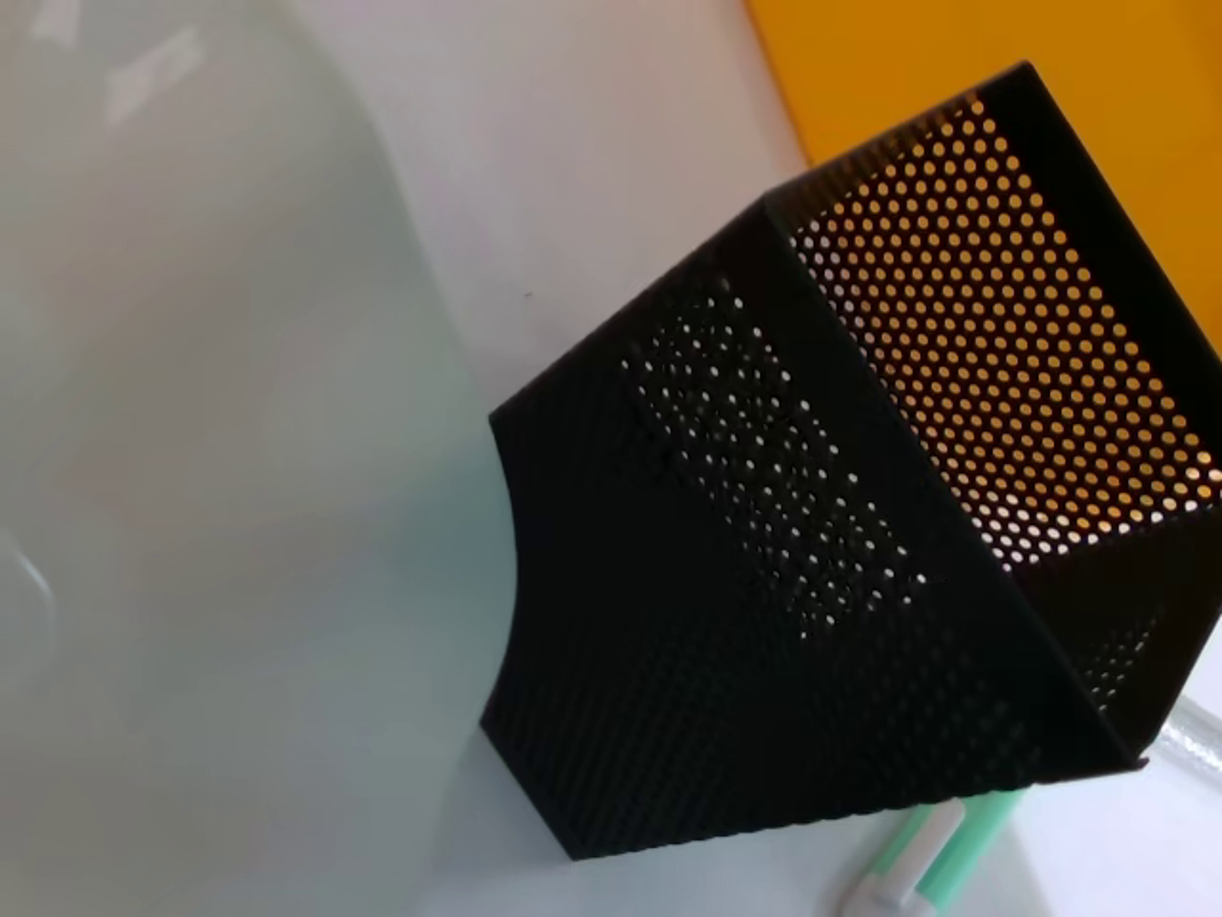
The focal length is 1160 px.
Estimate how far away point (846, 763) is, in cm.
14.7
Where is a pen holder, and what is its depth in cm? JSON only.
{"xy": [860, 556], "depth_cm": 13.2}
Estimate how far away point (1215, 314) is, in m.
0.226
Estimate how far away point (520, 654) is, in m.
0.184
